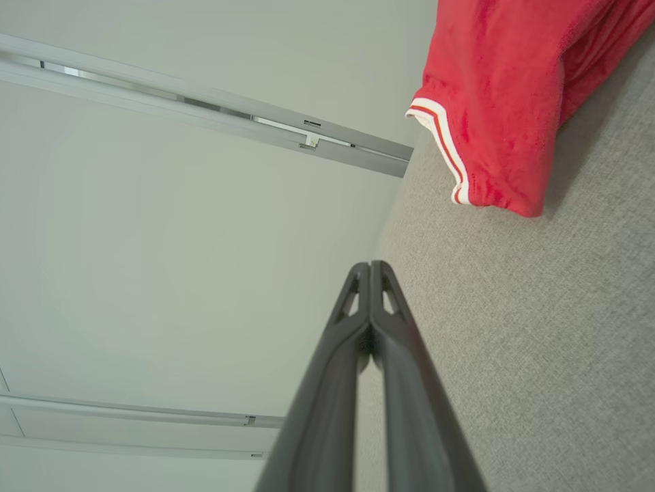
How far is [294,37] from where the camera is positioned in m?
0.499

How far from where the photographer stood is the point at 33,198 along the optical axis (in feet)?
1.928

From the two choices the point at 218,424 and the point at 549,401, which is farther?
the point at 218,424

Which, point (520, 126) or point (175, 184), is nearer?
point (520, 126)

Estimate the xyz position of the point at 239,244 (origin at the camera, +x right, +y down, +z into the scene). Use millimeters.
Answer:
(-169, -4, 676)

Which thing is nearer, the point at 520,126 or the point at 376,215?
the point at 520,126

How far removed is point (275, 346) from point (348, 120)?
0.557m

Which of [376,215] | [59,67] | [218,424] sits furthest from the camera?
[218,424]

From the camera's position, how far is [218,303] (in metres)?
0.749

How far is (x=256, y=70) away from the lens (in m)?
0.516

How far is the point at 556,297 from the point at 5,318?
956 millimetres

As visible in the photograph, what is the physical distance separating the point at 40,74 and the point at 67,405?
2.527 ft

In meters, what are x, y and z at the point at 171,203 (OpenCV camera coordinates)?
(-0.274, -0.075, 0.619)

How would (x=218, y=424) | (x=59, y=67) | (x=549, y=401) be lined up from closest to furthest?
1. (x=549, y=401)
2. (x=59, y=67)
3. (x=218, y=424)

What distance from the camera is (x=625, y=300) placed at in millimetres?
114

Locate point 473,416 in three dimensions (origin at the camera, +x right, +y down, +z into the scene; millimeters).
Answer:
(80, 93, 176)

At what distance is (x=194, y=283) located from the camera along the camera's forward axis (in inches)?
28.13

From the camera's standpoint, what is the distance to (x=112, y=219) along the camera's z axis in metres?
0.622

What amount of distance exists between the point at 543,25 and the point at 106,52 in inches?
22.28

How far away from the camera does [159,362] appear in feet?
2.698

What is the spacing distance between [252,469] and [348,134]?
0.947 meters

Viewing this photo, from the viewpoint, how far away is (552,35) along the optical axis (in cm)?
13.3

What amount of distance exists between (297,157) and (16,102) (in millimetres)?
418
